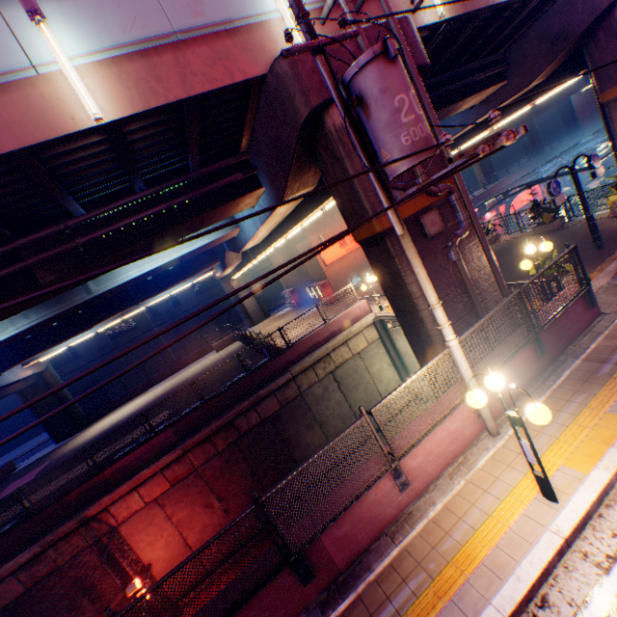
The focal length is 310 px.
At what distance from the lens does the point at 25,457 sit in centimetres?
3506

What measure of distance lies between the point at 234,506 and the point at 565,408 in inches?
577

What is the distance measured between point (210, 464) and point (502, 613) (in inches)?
527

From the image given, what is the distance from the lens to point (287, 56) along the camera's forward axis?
4812mm

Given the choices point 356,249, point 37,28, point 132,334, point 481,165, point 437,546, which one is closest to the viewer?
point 437,546

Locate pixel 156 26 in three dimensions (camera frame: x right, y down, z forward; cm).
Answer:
(-318, -591, 647)

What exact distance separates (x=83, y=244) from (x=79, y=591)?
1454 centimetres

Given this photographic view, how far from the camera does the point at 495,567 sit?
14.6 ft

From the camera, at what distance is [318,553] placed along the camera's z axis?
5297 mm

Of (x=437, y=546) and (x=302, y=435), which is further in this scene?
(x=302, y=435)

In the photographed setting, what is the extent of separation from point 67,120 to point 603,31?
19036 millimetres

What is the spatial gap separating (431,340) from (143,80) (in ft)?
29.6

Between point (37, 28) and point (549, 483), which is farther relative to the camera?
point (37, 28)

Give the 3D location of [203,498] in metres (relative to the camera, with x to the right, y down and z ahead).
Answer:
(-4.95, 9.01, 14.60)

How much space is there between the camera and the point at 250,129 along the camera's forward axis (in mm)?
9266

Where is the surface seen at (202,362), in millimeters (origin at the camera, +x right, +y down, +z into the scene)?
(-11003, 5577, 32156)

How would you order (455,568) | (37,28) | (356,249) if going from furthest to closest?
(356,249)
(37,28)
(455,568)

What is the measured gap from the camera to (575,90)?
37.8 m

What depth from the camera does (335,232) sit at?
2634 centimetres

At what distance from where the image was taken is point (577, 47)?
1367 cm

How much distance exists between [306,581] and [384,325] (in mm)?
13839

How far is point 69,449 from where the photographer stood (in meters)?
25.2

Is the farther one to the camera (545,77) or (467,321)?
(545,77)
